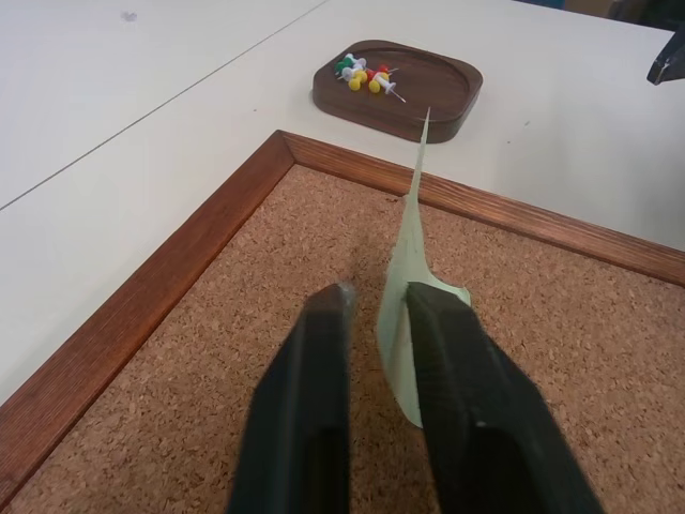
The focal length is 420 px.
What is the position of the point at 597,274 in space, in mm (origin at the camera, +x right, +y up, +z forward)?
(93, -5, 154)

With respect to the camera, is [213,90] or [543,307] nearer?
[543,307]

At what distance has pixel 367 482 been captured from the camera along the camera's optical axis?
102mm

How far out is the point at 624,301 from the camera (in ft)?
0.481

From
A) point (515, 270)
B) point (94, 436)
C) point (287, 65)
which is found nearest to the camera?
point (94, 436)

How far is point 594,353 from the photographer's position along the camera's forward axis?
0.430ft

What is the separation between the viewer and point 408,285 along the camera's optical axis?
10.3 cm

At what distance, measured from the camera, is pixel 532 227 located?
165mm

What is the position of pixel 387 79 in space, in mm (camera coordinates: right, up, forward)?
(26, 107, 251)

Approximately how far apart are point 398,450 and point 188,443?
5.2 cm

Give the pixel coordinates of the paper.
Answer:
(413, 257)

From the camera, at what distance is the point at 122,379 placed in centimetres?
11.4

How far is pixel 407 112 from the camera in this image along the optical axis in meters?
0.242

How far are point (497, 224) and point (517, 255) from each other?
1.6cm

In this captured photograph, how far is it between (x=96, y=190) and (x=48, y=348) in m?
0.082

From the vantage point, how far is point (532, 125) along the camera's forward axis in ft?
0.876

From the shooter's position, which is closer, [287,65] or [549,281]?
[549,281]
